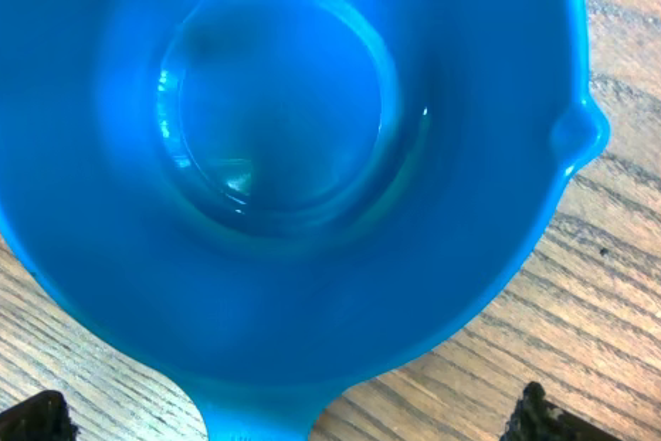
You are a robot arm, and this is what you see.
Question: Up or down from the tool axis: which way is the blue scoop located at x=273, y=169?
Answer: up

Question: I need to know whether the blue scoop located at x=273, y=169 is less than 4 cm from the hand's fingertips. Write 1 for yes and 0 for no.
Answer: 0

